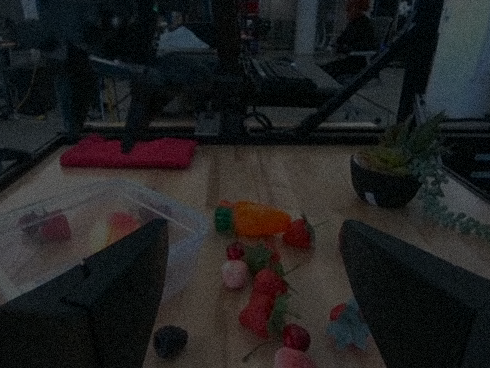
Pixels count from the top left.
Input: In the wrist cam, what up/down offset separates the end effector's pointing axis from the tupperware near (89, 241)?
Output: Down: 14.4 cm
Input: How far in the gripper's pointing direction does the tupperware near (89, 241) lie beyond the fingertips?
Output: Around 23.6 cm
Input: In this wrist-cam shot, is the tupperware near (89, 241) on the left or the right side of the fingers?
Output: Left
